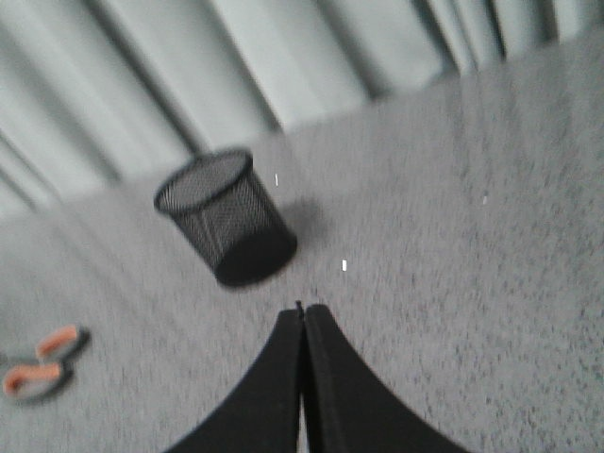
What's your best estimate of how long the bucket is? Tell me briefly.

The longest side of the bucket is approximately 125mm.

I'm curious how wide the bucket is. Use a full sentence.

A grasp on the bucket requires a jaw opening of about 73mm.

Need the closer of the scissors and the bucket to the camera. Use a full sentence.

Comparing the scissors with the bucket, the nearer to the camera is the bucket.

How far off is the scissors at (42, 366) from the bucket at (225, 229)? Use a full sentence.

Taking depth into account, the bucket and the scissors are 224mm apart.

